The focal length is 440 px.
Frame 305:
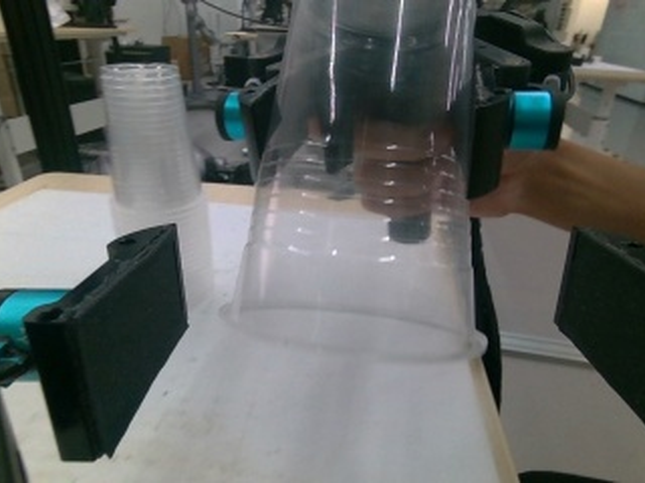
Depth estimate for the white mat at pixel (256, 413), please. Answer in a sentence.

In camera coordinates, the white mat at pixel (256, 413) has a depth of 10.6 inches.

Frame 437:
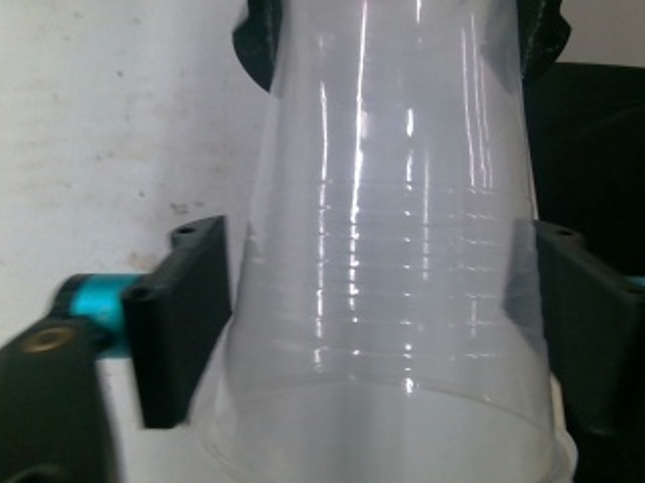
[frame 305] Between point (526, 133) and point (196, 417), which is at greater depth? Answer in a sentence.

Comparing point (196, 417) and point (526, 133), the more distant object is point (196, 417).

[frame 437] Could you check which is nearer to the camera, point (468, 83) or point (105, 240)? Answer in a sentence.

Of point (468, 83) and point (105, 240), the lower depth value goes to point (468, 83).

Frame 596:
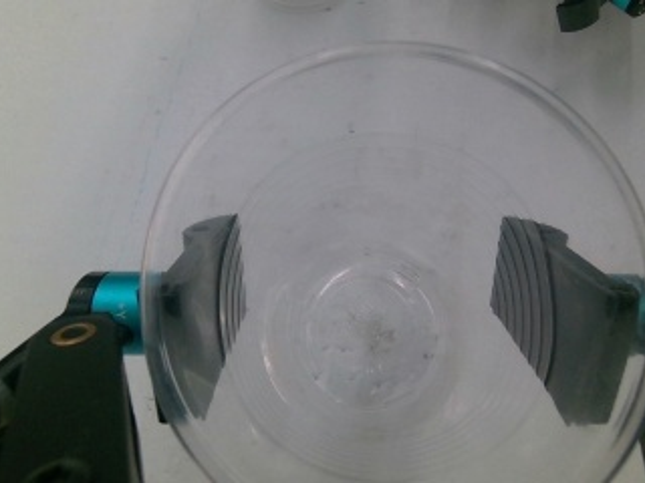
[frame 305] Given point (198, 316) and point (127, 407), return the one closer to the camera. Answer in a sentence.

Point (198, 316) and point (127, 407) differ in depth, and the closer of them is point (127, 407).

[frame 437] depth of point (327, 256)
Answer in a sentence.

Seen from the camera, point (327, 256) lies at a depth of 4.2 inches.

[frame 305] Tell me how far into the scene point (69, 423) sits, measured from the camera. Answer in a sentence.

The distance between the lens and point (69, 423) is 2.5 inches.

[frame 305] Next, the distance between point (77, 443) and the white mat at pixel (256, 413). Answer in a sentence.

Measured point to point, point (77, 443) and the white mat at pixel (256, 413) are 8.7 inches apart.

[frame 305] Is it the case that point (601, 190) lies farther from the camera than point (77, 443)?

yes

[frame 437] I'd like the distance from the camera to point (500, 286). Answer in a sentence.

From the lens, point (500, 286) is about 3.8 inches away.

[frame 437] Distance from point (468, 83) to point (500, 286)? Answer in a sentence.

The 3D distance between point (500, 286) and point (468, 83) comes to 2.2 inches.

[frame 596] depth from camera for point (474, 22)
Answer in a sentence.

The camera is separated from point (474, 22) by 9.6 inches.

